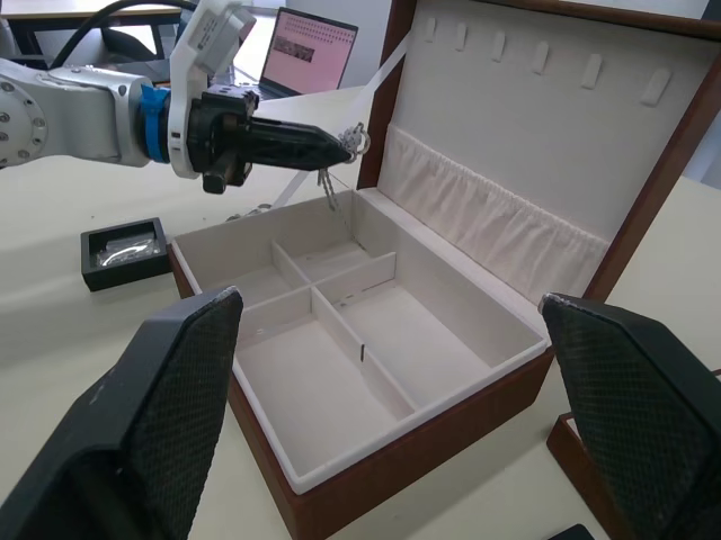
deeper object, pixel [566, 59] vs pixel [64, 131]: Pixel [64, 131].
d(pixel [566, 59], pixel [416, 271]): 17.0 centimetres.
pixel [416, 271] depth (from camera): 33.9 centimetres.
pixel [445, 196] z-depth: 33.1 centimetres.
